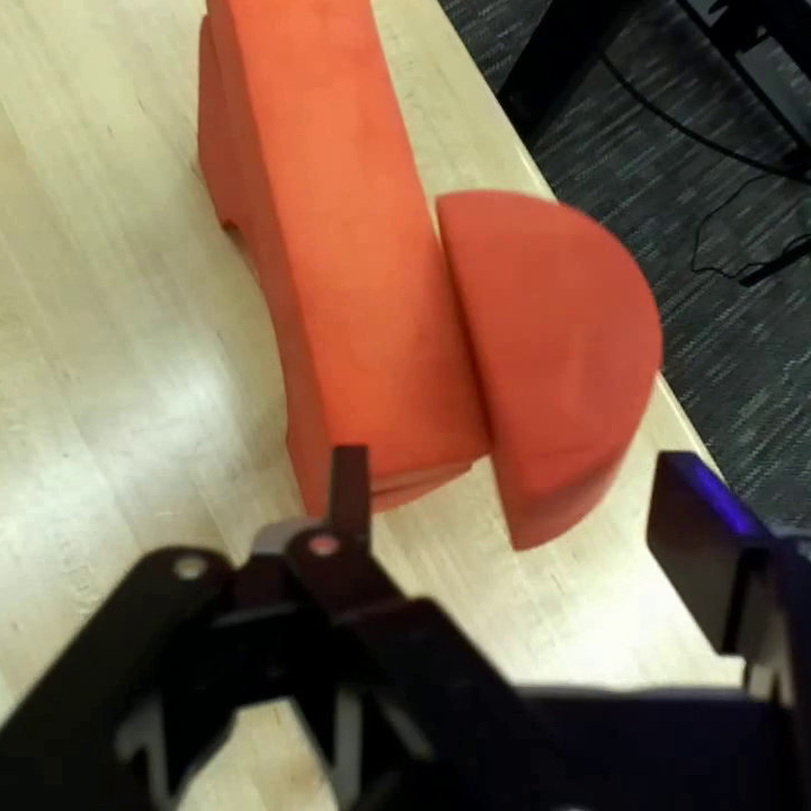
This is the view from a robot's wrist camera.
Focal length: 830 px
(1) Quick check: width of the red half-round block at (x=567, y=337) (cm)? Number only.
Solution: 4.3
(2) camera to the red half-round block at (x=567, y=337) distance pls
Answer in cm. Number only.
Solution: 18.4
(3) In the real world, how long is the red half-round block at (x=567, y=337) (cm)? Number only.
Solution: 7.5
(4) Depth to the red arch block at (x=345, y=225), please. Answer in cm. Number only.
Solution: 19.7
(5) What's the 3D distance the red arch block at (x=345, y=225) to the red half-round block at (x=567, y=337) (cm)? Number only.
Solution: 5.8
